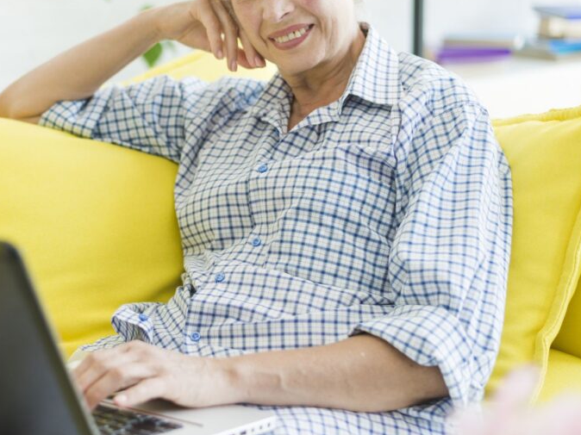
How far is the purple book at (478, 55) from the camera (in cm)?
325.0
